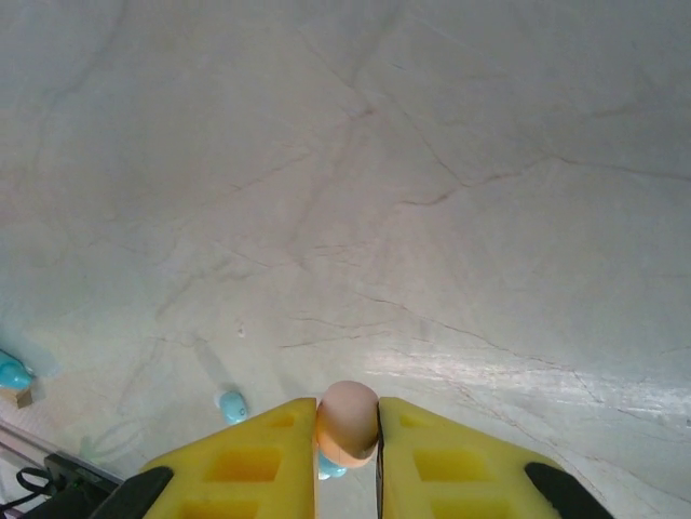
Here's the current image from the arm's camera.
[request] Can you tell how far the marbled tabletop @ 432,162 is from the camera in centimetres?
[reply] 18.8
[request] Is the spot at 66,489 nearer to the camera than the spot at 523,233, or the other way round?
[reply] spot at 523,233
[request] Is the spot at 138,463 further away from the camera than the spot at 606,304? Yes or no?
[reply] Yes.
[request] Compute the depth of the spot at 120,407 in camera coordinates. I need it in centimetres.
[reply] 38.7
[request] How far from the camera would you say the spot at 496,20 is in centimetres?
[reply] 16.3
